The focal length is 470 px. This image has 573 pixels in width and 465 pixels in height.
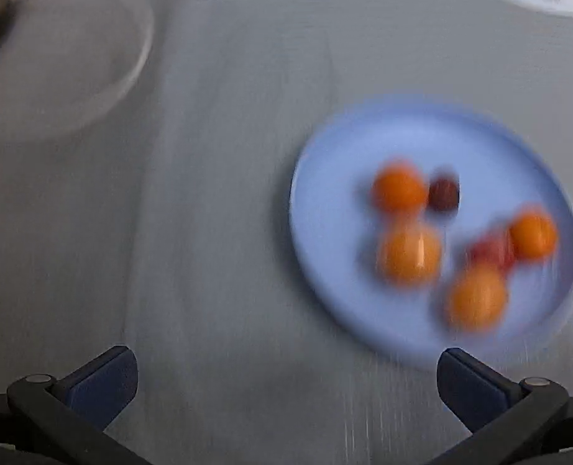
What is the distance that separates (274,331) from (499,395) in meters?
0.18

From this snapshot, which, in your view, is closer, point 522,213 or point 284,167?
point 522,213

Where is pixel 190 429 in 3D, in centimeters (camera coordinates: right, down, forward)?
(-5.3, 10.8, 23.5)

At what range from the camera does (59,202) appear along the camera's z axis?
0.20 meters

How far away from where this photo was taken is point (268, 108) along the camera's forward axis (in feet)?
1.18

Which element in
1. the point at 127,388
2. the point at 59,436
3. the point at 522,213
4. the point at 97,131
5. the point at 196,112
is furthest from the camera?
the point at 196,112

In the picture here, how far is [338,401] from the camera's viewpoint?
0.796ft

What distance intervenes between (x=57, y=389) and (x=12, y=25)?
18.9cm

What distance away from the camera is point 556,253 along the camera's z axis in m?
0.27

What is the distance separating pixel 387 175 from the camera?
281mm

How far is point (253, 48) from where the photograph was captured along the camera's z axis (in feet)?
1.32

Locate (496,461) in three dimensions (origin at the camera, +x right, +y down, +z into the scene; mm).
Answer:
(34, 37, 63)

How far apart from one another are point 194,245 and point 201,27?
0.25 meters

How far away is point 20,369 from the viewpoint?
0.16 metres

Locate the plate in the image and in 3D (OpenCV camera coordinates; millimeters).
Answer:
[335, 149], at (34, -57, 314)

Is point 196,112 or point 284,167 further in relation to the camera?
point 196,112

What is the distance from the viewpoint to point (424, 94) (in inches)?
14.52

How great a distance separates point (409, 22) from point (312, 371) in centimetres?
35.7
